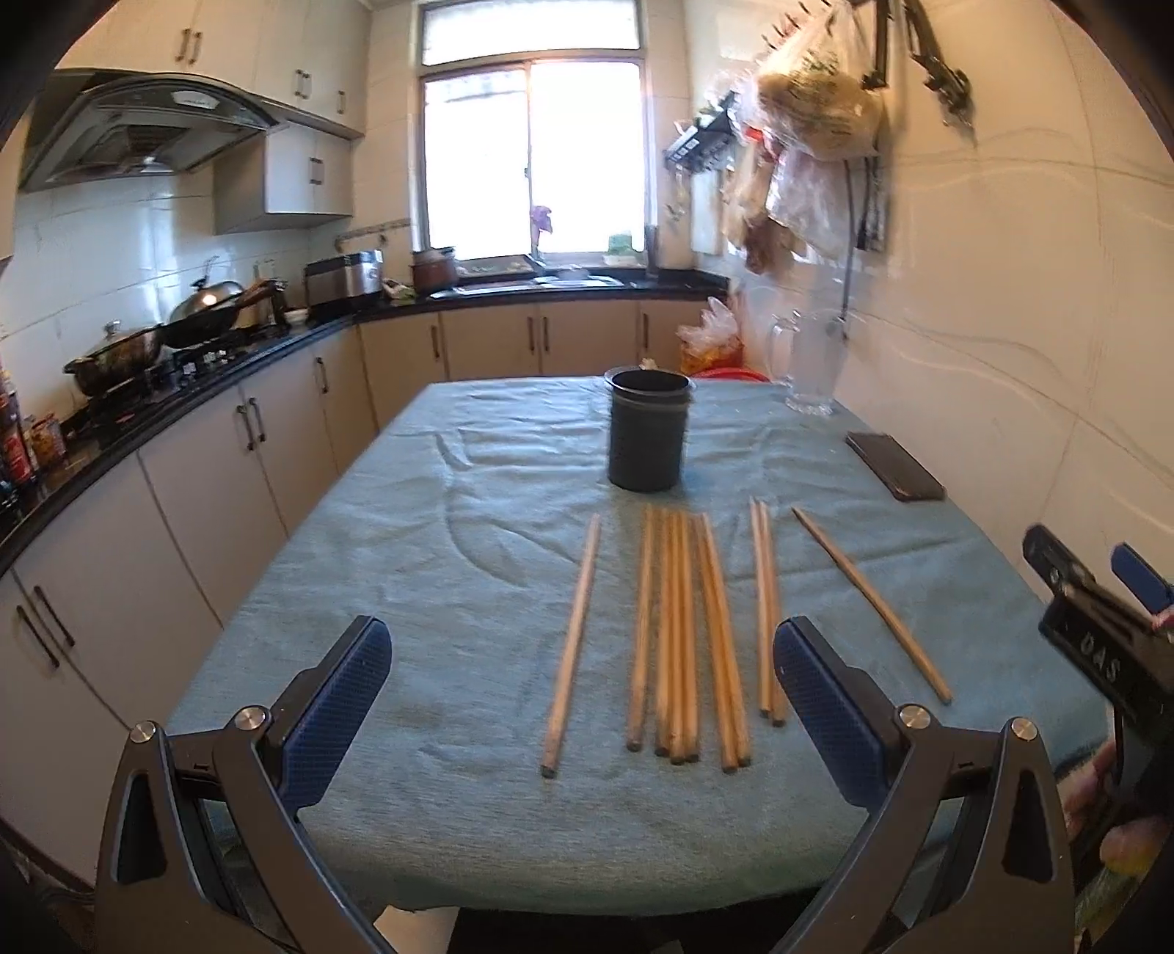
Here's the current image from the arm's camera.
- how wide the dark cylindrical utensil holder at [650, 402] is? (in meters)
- About 0.068m
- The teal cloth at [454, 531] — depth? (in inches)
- About 14.7in
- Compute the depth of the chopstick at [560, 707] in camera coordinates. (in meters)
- About 0.220m
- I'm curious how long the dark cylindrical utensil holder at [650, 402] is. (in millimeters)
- About 123mm
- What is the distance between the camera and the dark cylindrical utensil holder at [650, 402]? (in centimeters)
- About 38.0cm
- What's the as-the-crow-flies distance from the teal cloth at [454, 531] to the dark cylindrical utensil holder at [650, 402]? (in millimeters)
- About 201mm
